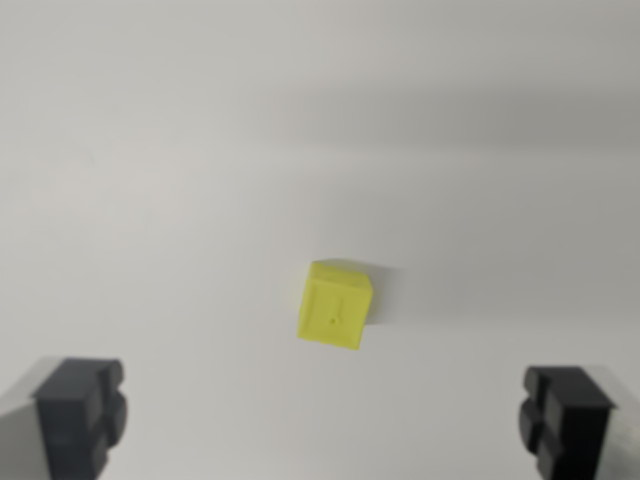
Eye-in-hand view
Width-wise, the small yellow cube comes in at 5.7 cm.
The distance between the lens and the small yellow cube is 42.3 cm.
